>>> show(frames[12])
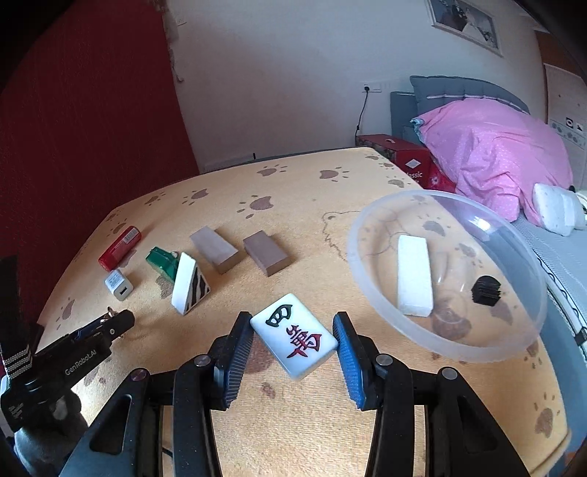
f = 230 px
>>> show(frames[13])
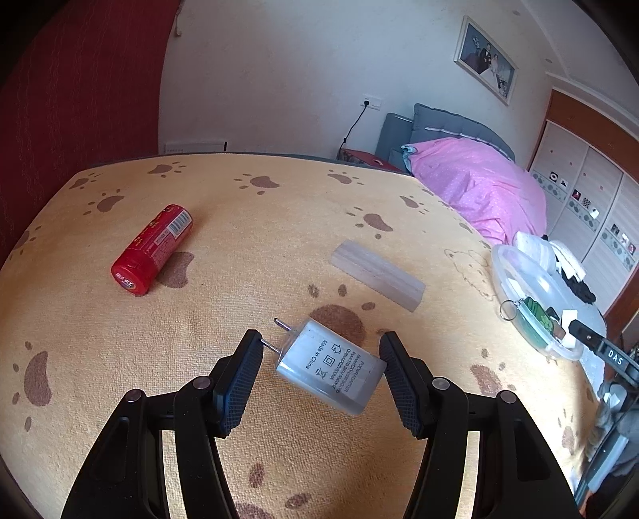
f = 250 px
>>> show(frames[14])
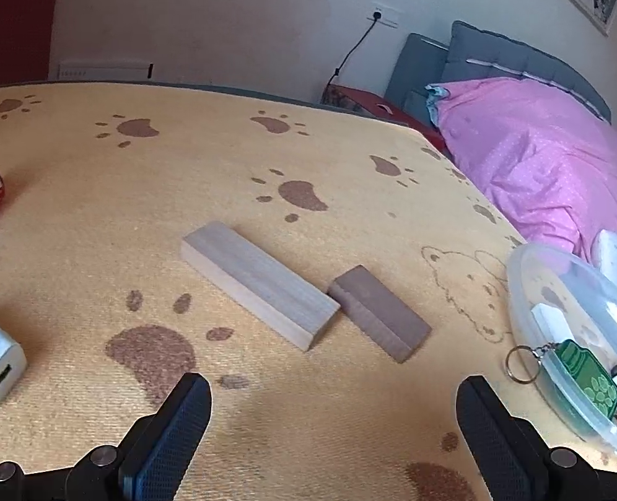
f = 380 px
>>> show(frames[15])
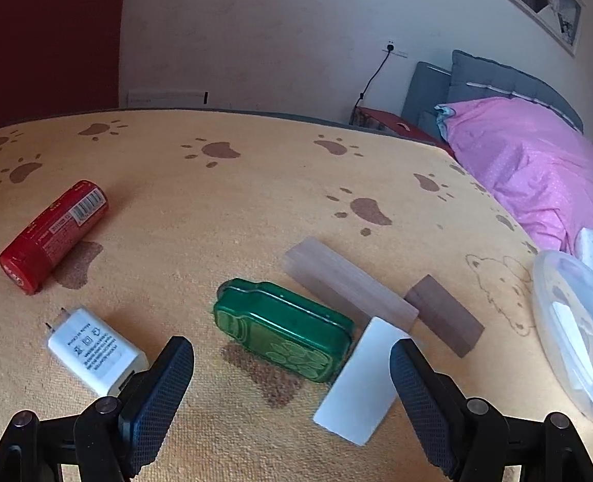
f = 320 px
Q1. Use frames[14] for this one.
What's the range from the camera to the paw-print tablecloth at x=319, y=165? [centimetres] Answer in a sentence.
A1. The paw-print tablecloth at x=319, y=165 sits 35.7 cm from the camera.

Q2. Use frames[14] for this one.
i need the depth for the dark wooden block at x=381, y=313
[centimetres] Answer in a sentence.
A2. Measured from the camera, the dark wooden block at x=381, y=313 is 20.6 cm away.

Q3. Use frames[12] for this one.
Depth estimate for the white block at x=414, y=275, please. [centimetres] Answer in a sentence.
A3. The camera sees the white block at x=414, y=275 at a depth of 18.4 cm.

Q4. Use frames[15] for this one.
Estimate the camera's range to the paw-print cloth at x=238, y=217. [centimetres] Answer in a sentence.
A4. The paw-print cloth at x=238, y=217 has a depth from the camera of 24.2 cm.

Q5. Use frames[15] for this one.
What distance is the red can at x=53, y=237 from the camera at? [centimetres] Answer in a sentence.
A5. Along the camera's viewing axis, the red can at x=53, y=237 is 15.5 cm out.

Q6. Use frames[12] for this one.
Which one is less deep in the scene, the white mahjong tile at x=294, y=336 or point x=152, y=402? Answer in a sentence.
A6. Of the white mahjong tile at x=294, y=336 and point x=152, y=402, the lower depth value goes to point x=152, y=402.

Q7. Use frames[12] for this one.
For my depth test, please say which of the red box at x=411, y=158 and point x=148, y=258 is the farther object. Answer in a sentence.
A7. Checking the red box at x=411, y=158 against point x=148, y=258, the farther from the camera turns out to be the red box at x=411, y=158.

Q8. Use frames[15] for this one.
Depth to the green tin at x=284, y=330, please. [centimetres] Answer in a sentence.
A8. The camera's distance to the green tin at x=284, y=330 comes out to 13.0 cm.

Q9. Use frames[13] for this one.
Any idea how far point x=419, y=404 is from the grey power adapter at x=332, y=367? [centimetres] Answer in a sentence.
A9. A straight line from point x=419, y=404 to the grey power adapter at x=332, y=367 would be 4.1 cm long.

